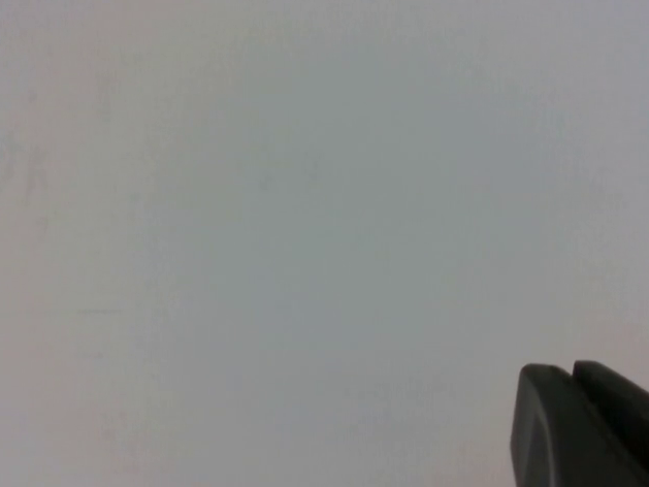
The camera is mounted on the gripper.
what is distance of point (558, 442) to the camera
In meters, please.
That's 0.083 meters.
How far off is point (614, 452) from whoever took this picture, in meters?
It's 0.079 meters away.
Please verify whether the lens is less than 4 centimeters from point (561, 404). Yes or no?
No
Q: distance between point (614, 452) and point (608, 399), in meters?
About 0.017 meters.
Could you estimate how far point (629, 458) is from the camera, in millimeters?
Roughly 78 millimeters from the viewpoint.
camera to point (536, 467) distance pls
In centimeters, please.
9.9 centimeters or so.
